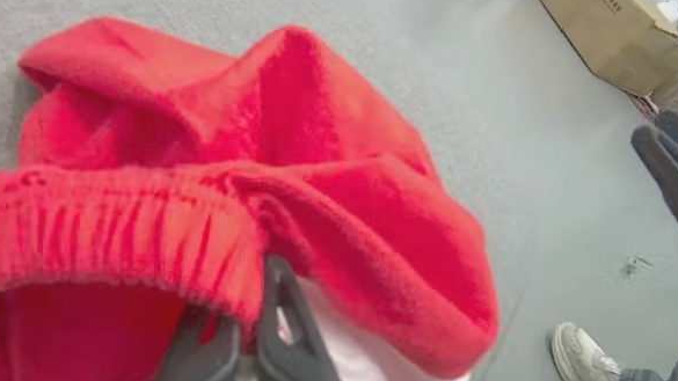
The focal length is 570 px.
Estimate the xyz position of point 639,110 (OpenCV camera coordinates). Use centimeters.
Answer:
(118.8, -31.3, 256.0)

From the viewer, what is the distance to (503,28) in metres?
2.178

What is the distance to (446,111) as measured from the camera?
47.8 cm

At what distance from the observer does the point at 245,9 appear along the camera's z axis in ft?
1.152

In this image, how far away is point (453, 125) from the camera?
1.535ft

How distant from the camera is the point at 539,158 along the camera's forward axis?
5.414ft

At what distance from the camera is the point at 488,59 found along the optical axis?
189.9 centimetres

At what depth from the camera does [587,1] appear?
99.86 inches

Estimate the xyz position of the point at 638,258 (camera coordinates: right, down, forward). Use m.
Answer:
(0.761, 0.182, 1.607)

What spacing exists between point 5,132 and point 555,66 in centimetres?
227.7

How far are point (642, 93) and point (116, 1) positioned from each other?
2.753 metres

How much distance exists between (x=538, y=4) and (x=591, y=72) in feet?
1.289

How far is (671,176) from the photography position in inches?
9.11

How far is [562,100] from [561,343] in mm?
1223

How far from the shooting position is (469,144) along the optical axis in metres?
0.469

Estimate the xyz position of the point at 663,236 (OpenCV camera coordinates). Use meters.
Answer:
(0.945, 0.144, 1.855)
